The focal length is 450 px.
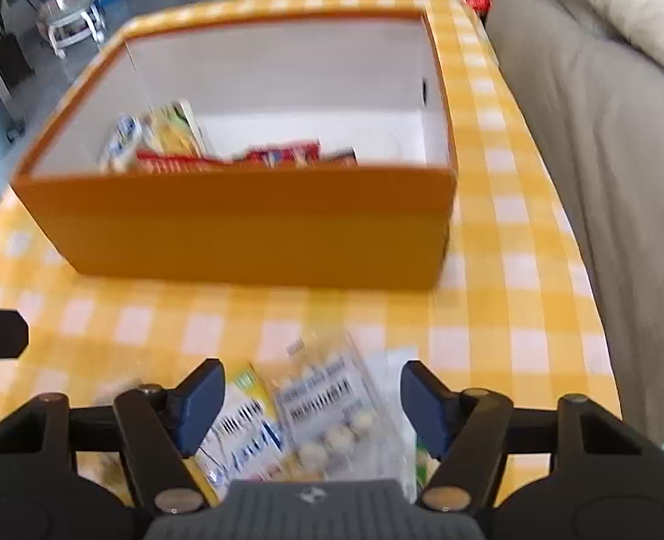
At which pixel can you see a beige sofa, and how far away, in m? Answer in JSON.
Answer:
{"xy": [657, 216], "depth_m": 0.387}

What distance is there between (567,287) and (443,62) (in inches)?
12.55

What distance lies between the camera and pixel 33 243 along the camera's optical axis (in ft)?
1.19

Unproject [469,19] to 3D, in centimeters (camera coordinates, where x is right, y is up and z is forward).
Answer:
(20.0, 35.5, 55.9)

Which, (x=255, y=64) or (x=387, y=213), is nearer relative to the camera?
(x=387, y=213)

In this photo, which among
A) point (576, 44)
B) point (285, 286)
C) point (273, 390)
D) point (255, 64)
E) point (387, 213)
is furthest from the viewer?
point (576, 44)

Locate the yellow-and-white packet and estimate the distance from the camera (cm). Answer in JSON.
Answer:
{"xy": [242, 428], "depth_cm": 25.2}

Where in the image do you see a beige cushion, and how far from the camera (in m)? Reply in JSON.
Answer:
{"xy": [649, 16], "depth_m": 0.444}

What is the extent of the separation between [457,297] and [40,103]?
5.441 feet

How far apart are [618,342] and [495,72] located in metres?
0.33

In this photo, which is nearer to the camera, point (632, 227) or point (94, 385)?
point (94, 385)

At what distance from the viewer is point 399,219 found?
25.1 centimetres

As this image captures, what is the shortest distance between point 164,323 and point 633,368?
0.44 meters

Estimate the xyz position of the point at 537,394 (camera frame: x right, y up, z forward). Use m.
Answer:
(0.129, -0.078, 0.259)

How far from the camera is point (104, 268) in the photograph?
32.3cm

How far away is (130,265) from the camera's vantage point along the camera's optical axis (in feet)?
1.04

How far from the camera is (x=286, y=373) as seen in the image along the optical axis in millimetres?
283

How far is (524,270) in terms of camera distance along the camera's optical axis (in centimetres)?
31.1

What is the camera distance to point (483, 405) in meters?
0.09

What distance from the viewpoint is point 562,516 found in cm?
5.1
